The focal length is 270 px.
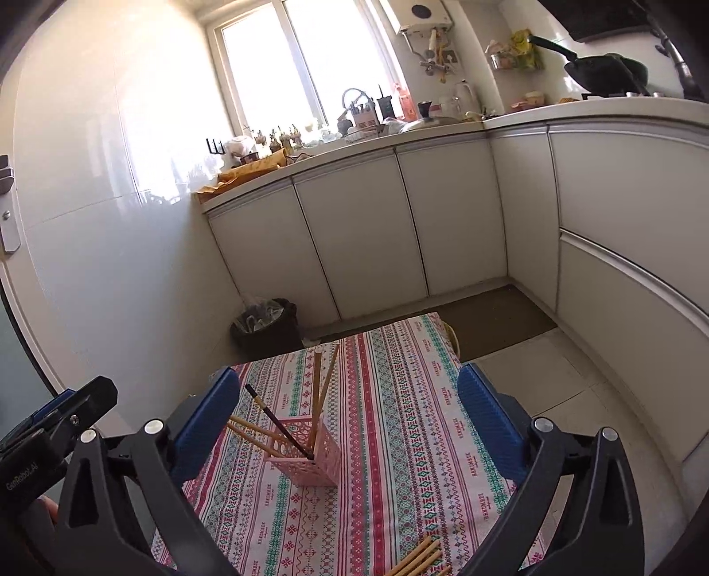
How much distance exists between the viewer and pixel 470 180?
0.944 meters

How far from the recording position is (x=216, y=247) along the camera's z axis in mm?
1044

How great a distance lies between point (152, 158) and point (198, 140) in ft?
1.367

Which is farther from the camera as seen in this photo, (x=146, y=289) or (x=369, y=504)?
(x=146, y=289)

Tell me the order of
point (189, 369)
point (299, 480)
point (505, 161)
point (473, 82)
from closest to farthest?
point (299, 480), point (189, 369), point (505, 161), point (473, 82)

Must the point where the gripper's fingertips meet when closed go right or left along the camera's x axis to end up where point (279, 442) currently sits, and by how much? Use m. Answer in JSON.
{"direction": "left", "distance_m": 0.101}

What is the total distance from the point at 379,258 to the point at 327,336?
1.440 ft

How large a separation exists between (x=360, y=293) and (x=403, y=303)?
0.193 metres

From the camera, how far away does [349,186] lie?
0.964 metres

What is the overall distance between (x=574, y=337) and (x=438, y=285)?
629 mm

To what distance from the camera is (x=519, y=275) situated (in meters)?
1.023

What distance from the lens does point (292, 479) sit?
328 millimetres

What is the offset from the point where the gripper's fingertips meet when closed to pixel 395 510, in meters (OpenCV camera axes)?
(0.060, 0.251, 0.144)

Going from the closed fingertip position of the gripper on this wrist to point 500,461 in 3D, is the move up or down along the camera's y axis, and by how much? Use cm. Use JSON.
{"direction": "down", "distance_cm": 2.0}

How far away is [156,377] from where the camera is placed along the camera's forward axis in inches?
21.88

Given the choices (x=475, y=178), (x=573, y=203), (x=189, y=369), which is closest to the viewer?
(x=573, y=203)

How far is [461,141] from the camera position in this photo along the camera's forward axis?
87.7 cm

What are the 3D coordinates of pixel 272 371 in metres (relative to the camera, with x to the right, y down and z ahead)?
(-0.186, 0.189, 0.622)

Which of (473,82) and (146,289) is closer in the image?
(146,289)

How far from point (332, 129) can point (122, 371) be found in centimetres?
154.8

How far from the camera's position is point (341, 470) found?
1.168ft

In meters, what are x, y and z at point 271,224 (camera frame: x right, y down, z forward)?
(-0.307, -0.269, 1.022)

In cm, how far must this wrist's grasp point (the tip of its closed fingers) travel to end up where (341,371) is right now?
45.4

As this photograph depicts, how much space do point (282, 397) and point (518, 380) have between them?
700mm

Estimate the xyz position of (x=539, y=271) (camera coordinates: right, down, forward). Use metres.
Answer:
(0.706, -0.078, 0.841)

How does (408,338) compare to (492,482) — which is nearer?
(492,482)

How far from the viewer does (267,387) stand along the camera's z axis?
0.571 meters
